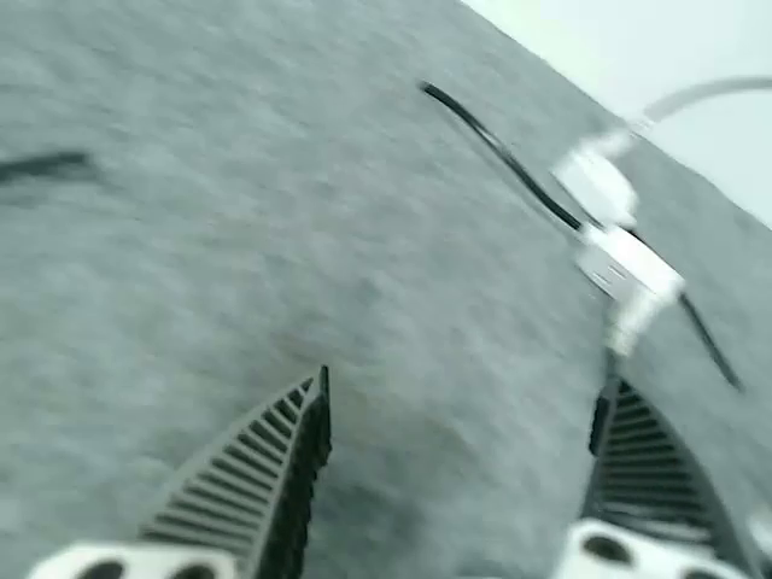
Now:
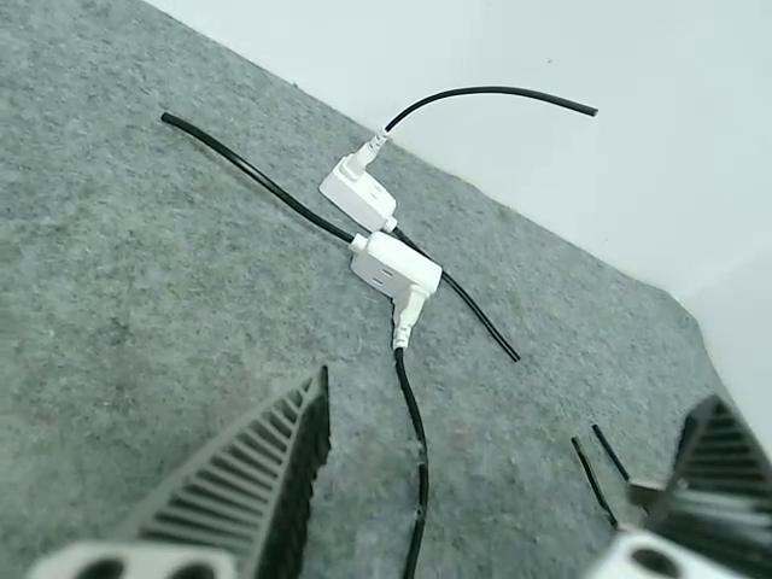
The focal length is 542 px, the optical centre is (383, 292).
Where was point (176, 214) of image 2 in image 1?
[425, 184]
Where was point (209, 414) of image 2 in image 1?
[431, 384]
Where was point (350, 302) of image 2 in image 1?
[570, 294]
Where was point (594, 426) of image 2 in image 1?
out of view
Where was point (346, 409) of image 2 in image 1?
[556, 407]
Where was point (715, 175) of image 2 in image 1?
out of view
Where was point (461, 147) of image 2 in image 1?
[709, 139]
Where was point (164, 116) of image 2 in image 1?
[422, 84]
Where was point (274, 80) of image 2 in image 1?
[525, 51]
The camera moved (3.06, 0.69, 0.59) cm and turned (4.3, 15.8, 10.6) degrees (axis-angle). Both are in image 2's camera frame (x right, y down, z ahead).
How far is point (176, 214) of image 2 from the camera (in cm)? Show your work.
In image 1: (425, 184)
Lens distortion: small
Without the rotation = (425, 184) rotated by (-4.3, -15.8, -10.6) degrees = (258, 232)
Disparity in x = 258 - 176 = 82 px
Pixels from centre = 258 - 383 = -125 px
Depth = (focal length × move right - pixels from centre × move ahead) / disparity = (542 × 3.06 - (-125) × 0.59) / 82 = (1658.52 - (-73.75)) / 82 = 1732.27 / 82 = 21.1 cm
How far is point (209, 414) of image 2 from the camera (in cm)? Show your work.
In image 1: (431, 384)
Lens distortion: small
Without the rotation = (431, 384) rotated by (-4.3, -15.8, -10.6) degrees = (301, 431)
Disparity in x = 301 - 209 = 92 px
Pixels from centre = 301 - 383 = -82 px
Depth = (focal length × move right - pixels from centre × move ahead) / disparity = (542 × 3.06 - (-82) × 0.59) / 92 = (1658.52 - (-48.38)) / 92 = 1706.9 / 92 = 18.6 cm
